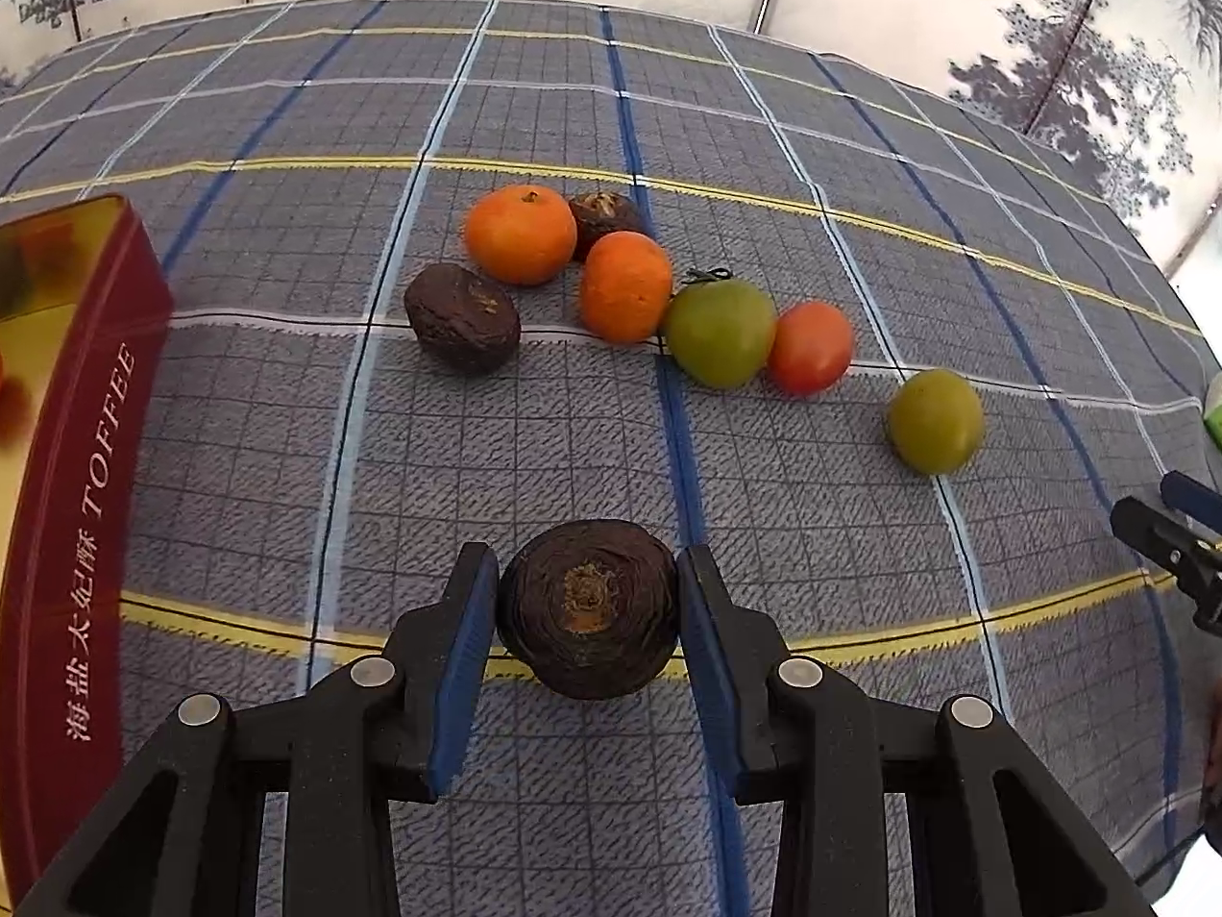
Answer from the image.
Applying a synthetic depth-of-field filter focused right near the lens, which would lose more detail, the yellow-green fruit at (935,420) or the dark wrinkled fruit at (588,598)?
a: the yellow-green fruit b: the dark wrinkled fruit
a
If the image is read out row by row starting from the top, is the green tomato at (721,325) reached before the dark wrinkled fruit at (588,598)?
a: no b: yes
b
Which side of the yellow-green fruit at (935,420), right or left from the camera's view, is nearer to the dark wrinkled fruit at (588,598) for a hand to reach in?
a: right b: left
b
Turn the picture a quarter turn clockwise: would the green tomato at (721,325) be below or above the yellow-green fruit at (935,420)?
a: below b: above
b
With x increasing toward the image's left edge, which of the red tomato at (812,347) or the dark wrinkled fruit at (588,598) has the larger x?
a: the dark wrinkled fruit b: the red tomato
a
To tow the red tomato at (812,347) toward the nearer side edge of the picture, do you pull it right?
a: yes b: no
a
